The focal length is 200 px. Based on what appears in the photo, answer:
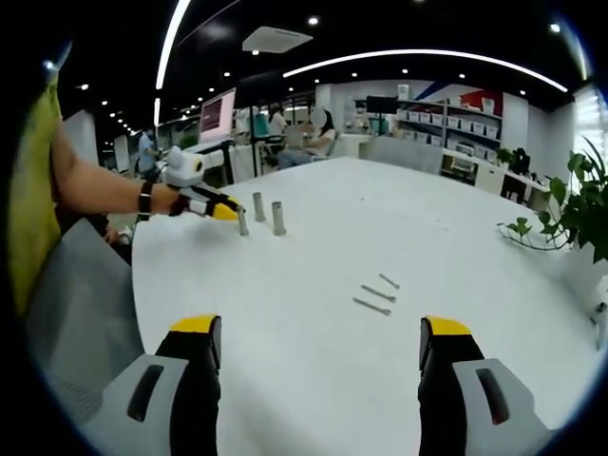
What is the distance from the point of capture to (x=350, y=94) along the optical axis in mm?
4734

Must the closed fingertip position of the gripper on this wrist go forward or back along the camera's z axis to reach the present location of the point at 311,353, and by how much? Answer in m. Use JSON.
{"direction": "forward", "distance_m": 0.058}

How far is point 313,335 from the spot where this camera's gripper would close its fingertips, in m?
0.095

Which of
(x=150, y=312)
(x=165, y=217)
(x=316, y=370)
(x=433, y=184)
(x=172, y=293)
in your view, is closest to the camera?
(x=316, y=370)

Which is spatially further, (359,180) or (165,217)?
(359,180)

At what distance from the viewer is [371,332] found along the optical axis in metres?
0.202

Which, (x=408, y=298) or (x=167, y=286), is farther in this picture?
(x=167, y=286)

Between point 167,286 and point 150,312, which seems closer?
point 150,312

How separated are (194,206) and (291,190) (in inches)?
14.15

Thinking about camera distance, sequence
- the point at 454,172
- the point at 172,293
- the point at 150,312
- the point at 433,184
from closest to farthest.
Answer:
the point at 150,312, the point at 172,293, the point at 433,184, the point at 454,172

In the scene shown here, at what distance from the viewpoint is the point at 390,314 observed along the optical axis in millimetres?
221

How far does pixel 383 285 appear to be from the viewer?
266mm

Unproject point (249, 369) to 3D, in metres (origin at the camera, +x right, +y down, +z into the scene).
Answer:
(-0.065, 0.140, 0.164)

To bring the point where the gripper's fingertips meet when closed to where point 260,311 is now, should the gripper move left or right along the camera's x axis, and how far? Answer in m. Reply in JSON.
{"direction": "left", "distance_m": 0.069}

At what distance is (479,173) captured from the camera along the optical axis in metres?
1.818

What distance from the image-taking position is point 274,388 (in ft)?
0.484

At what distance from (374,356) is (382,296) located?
0.090 metres

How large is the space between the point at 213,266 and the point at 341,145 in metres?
3.680

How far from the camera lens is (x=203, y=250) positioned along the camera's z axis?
0.354 meters

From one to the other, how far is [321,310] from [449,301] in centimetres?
18.2

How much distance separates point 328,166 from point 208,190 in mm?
695

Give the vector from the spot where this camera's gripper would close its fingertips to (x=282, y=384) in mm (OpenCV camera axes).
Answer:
(-33, 84, 26)

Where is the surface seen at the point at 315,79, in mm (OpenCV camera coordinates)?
(103, -4657, 4849)

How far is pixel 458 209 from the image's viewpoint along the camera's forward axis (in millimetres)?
500

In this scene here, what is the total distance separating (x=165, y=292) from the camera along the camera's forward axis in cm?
25.0

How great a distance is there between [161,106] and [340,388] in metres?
6.690

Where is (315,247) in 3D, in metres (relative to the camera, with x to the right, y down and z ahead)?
(0.006, 0.027, 0.357)
